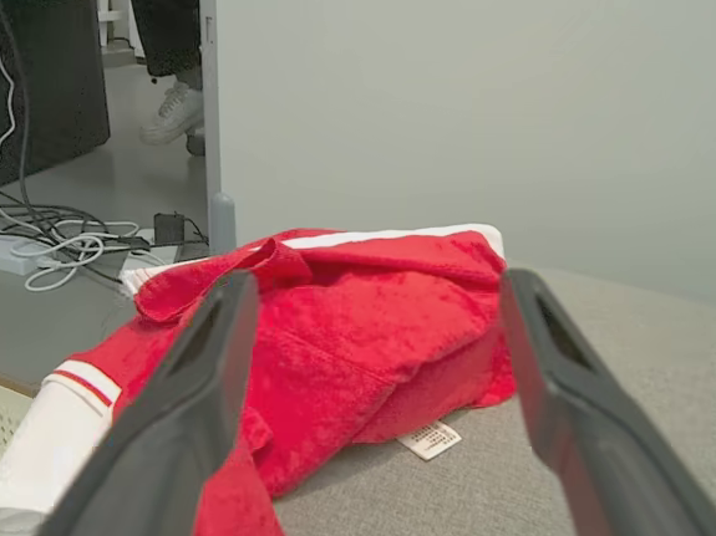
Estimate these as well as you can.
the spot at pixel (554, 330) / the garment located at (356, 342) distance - 21 cm
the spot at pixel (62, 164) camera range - 170 cm
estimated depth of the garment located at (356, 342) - 30 cm
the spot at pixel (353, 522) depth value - 28 cm
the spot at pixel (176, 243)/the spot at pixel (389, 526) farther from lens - the spot at pixel (176, 243)
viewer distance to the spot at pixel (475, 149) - 76 cm
